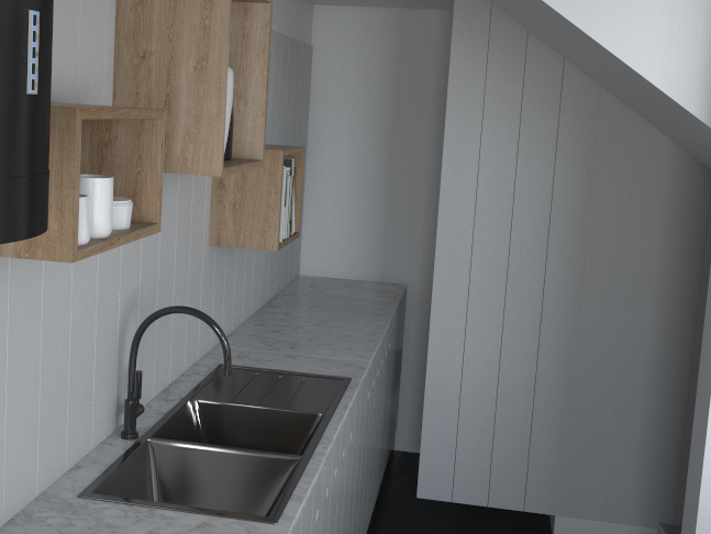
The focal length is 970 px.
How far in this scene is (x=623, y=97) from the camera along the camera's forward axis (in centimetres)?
376

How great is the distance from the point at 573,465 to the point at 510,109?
1.52 meters

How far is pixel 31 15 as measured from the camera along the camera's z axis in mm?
1017

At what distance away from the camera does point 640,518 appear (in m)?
4.20

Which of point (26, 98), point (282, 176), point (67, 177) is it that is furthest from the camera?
point (282, 176)

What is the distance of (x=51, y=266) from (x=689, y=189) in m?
2.76

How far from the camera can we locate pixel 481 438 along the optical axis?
13.9ft

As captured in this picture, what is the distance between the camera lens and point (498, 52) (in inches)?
157

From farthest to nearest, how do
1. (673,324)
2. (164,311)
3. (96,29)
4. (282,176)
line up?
(673,324)
(282,176)
(164,311)
(96,29)

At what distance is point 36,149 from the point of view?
1.06 metres

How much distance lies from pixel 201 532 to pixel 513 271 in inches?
92.8

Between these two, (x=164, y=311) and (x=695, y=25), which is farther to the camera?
(x=695, y=25)

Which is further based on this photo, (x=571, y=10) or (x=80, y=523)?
(x=571, y=10)

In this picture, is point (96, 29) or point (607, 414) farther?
point (607, 414)

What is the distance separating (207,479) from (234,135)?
961 millimetres

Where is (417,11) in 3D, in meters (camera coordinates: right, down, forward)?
(0.30, -1.28, 4.84)

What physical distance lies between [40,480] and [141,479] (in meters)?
0.35

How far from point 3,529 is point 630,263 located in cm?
282

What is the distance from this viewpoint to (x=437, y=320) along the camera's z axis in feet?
13.7

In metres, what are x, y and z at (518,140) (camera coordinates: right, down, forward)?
(0.67, -0.52, 4.02)

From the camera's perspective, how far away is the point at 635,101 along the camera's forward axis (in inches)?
143

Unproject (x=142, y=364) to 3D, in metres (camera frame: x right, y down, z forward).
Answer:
(-0.61, 0.28, 2.75)

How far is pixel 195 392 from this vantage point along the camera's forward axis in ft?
9.68
